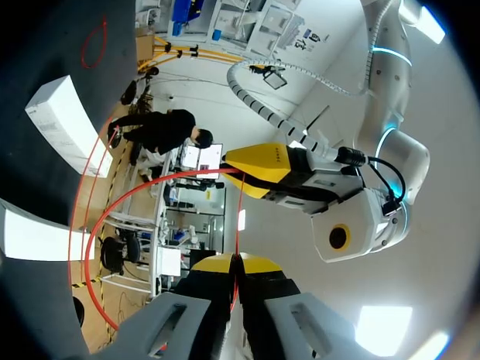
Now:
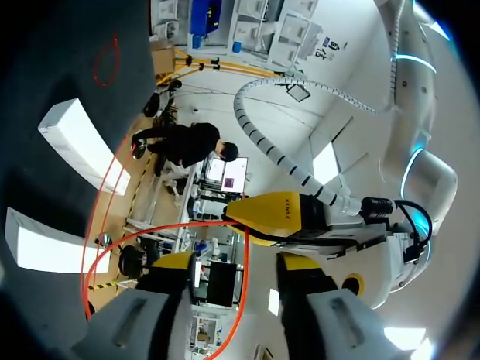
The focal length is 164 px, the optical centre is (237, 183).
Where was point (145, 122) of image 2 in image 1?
[121, 110]
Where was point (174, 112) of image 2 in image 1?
[150, 100]
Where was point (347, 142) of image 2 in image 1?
[322, 129]
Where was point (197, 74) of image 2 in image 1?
[174, 61]
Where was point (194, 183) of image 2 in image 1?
[170, 170]
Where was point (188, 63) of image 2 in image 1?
[167, 50]
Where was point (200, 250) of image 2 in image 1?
[178, 239]
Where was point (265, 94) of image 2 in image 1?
[242, 81]
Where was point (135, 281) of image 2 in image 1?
[118, 275]
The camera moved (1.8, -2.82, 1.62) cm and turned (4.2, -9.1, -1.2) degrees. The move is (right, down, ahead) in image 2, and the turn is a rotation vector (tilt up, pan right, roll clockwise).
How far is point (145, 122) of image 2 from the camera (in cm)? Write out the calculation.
Same point in image 1: (121, 110)
Lens distortion: too large to triangulate
Depth by eye: about 175.4 cm
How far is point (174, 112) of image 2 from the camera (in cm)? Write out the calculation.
Same point in image 1: (150, 100)
Lens distortion: too large to triangulate
Depth by eye: about 232.5 cm
